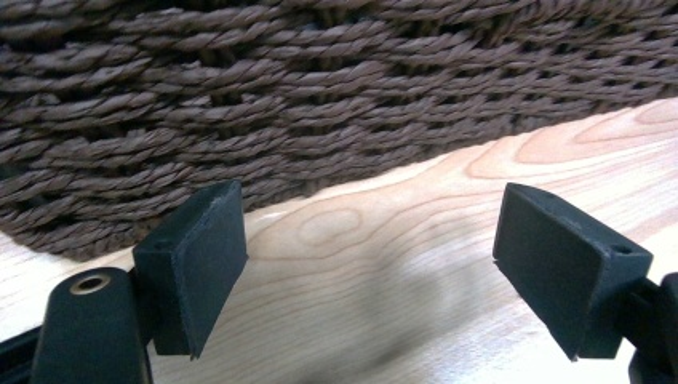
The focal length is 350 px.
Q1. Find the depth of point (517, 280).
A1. I'd estimate 9cm.

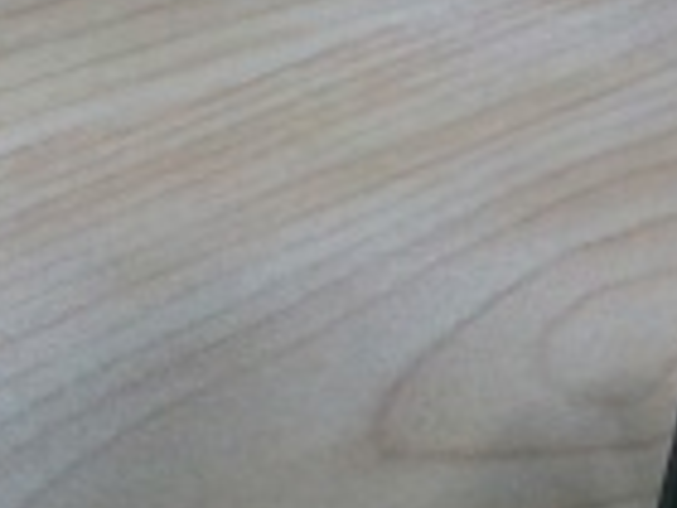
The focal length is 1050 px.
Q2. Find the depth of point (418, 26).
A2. I'd estimate 14cm.

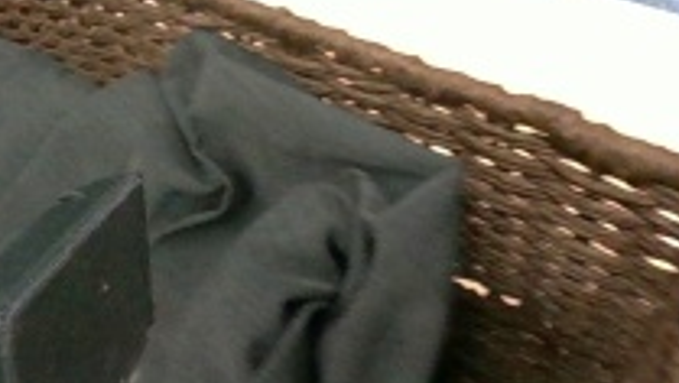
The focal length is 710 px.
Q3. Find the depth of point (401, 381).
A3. I'd estimate 18cm.

